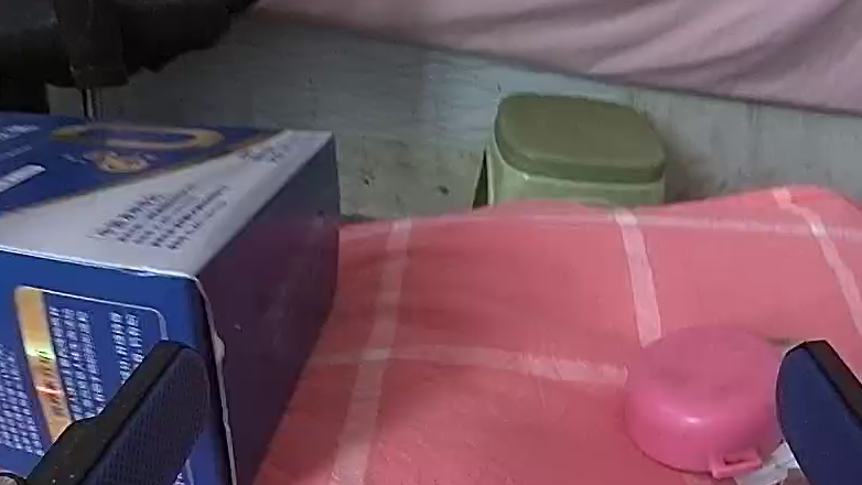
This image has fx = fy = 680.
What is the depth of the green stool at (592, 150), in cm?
92.7
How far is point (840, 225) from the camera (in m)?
0.323
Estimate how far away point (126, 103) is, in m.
1.125
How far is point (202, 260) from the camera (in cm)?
13.2
